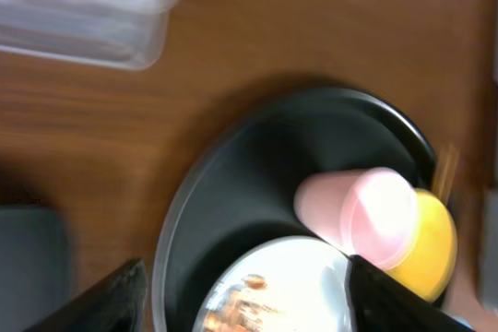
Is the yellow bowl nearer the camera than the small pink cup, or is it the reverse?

The small pink cup.

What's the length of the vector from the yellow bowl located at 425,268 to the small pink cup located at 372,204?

0.130 m.

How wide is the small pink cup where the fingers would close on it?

0.073 m.

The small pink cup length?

0.107 m.

